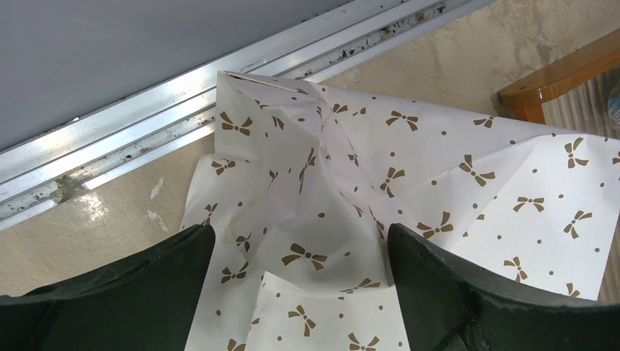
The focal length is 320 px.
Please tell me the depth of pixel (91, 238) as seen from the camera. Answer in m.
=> It's roughly 0.187 m from the lens.
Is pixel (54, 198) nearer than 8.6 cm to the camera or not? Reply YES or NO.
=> NO
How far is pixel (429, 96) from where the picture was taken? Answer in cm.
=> Roughly 22.9 cm from the viewpoint.
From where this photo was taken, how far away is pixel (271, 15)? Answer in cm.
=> Around 23.1 cm.
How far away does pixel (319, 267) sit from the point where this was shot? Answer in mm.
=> I'd estimate 132 mm.
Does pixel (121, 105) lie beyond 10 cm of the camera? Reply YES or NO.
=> YES
